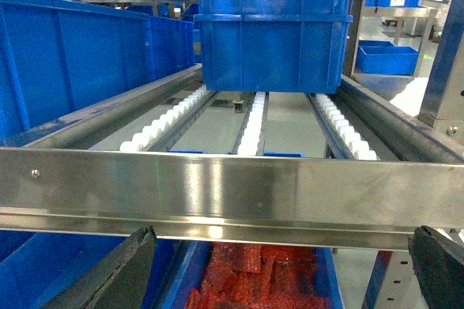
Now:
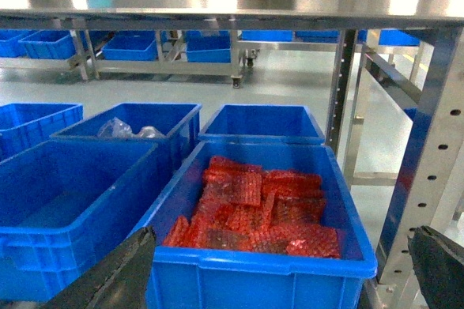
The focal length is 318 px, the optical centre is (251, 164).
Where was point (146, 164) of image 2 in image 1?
hidden
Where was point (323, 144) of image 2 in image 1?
hidden
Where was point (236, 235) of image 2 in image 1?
[240, 308]
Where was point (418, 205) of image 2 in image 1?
[388, 298]
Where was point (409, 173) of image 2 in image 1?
[380, 275]
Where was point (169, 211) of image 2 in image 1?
[184, 289]
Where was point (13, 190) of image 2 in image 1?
[46, 256]
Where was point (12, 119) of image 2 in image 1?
hidden
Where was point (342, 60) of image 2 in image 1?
hidden
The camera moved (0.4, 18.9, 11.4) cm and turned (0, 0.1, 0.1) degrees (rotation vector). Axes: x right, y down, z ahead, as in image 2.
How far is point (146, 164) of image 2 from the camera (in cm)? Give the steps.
Same point in image 1: hidden, so can't triangulate
Estimated depth ≈ 77.2 cm
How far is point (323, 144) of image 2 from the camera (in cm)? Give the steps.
Same point in image 1: hidden, so can't triangulate
Estimated depth ≈ 86.5 cm
